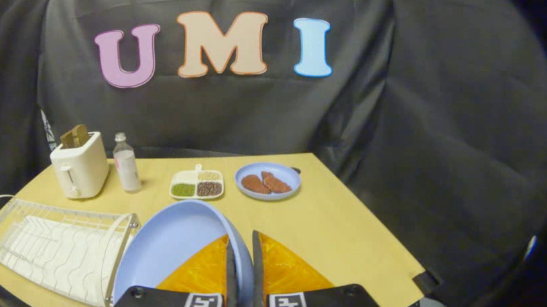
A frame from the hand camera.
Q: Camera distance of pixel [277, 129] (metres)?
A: Approximately 0.90 meters.
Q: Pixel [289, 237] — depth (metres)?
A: Looks like 0.46 meters.
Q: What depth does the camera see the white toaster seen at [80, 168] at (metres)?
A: About 0.42 meters from the camera.
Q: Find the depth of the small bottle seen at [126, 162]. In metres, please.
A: Roughly 0.49 meters.
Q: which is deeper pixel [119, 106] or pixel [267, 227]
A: Pixel [119, 106] is the more distant one.
